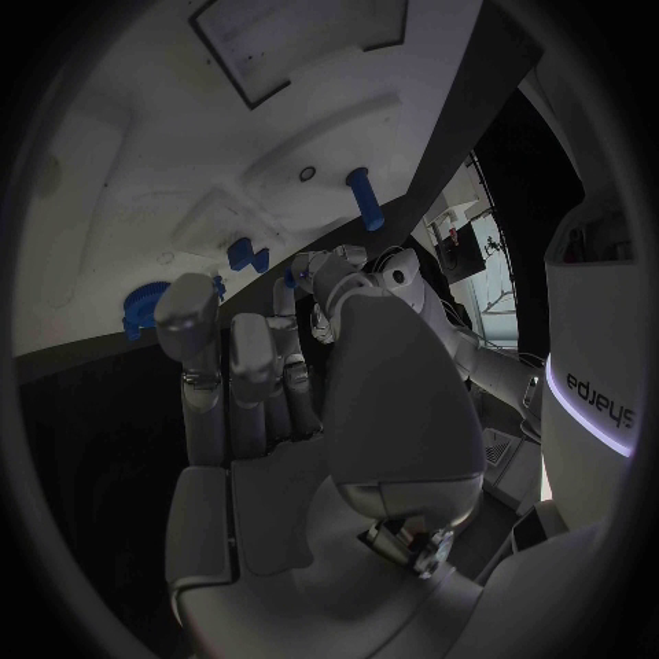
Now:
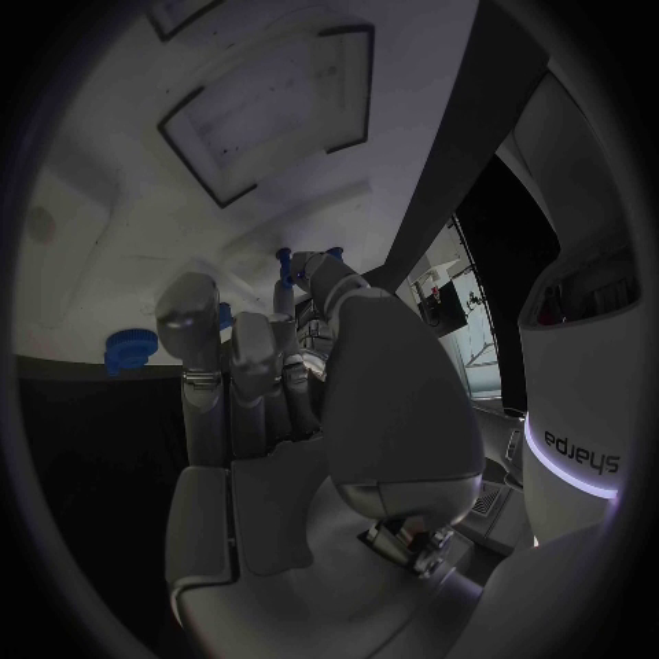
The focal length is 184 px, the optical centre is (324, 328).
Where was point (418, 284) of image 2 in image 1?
[434, 225]
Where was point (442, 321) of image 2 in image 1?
[460, 264]
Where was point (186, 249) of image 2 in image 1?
[204, 175]
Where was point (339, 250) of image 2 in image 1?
[364, 171]
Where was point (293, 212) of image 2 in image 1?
[320, 124]
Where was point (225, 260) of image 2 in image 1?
[248, 183]
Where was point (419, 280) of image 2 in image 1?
[436, 221]
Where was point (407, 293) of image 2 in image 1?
[423, 234]
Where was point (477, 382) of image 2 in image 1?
[493, 330]
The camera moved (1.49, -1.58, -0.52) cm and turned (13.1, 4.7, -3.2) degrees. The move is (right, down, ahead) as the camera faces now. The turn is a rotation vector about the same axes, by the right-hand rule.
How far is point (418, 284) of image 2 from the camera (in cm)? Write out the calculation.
In image 1: (434, 225)
Lens distortion: too large to triangulate
Estimated depth ~ 149.0 cm
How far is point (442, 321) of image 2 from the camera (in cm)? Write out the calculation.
In image 1: (460, 264)
Lens distortion: too large to triangulate
Estimated depth ~ 147.8 cm
